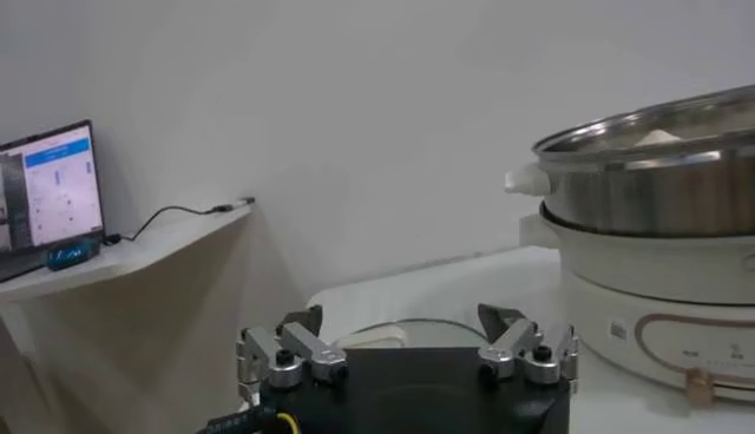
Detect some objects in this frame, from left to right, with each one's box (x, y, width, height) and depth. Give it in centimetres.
stainless steel steamer pot: [506, 86, 249, 151]; 27.2 cm
white electric cooker: [506, 86, 249, 319]; 29.6 cm

